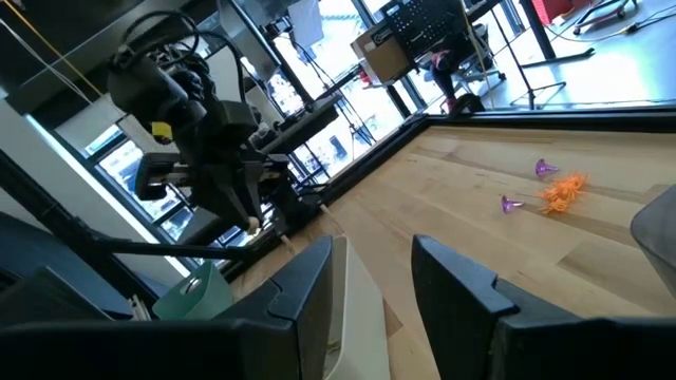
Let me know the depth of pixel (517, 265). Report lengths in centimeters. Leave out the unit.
31
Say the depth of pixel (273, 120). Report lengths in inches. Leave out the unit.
57
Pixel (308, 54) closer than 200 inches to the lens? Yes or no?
yes
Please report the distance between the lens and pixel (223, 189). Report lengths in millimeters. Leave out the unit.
377
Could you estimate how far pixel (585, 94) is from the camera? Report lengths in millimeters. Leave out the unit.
2217
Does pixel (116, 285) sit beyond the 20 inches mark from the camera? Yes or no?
yes
